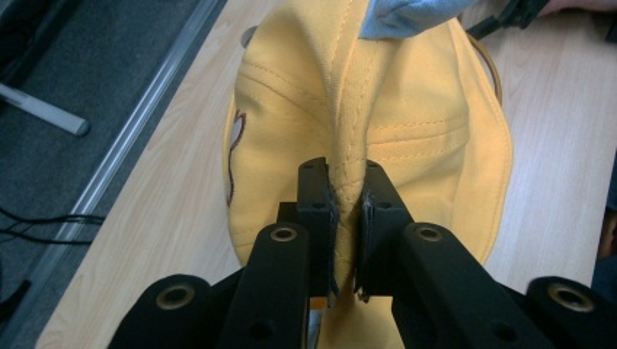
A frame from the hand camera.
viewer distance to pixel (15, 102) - 1386 millimetres
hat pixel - (406, 124)
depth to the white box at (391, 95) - not in frame
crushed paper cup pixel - crushed paper cup not found
